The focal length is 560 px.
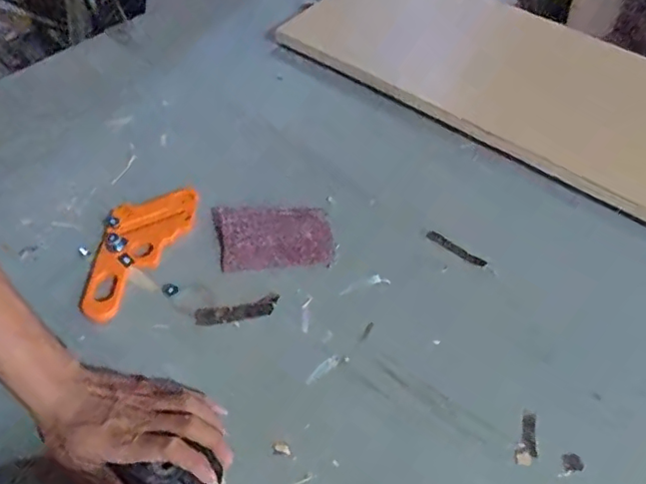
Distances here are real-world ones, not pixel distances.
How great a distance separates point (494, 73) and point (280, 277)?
0.62 m

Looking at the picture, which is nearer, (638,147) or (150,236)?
(150,236)

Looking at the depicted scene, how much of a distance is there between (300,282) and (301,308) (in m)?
0.03

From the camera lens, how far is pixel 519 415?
50.2cm

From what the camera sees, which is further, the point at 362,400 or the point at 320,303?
the point at 320,303

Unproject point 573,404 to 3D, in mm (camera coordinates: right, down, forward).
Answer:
(228, 148, 509)

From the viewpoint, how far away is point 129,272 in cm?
59.1

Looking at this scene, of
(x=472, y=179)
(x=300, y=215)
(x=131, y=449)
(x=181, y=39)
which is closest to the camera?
(x=131, y=449)

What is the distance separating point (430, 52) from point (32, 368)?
88.9 centimetres

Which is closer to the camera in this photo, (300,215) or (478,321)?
(478,321)

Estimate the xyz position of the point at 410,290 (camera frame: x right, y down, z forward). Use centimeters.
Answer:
(9.3, 5.2, 59.4)

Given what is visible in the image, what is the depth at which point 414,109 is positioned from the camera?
78.0 centimetres

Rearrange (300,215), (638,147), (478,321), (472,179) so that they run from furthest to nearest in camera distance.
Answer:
(638,147) → (472,179) → (300,215) → (478,321)

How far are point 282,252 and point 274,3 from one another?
0.76 meters

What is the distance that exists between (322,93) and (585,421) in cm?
58.1

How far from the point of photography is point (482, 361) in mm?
541

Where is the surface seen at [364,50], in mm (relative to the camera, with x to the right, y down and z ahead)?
(88, -400, 1175)

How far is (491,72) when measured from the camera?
987mm

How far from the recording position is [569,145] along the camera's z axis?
0.97 m

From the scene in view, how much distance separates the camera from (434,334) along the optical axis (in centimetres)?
56.1

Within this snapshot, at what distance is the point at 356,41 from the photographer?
1178mm

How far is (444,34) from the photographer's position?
1030mm

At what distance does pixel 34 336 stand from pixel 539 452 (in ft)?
1.44
